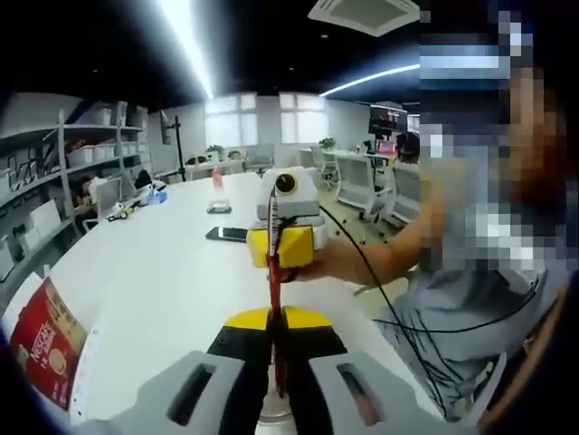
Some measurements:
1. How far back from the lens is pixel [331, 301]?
35.6 cm
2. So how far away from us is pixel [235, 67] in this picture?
275.9 cm
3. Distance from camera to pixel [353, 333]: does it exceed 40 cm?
no
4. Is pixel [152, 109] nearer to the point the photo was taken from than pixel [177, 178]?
no
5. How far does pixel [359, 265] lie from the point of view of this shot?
30.7 cm
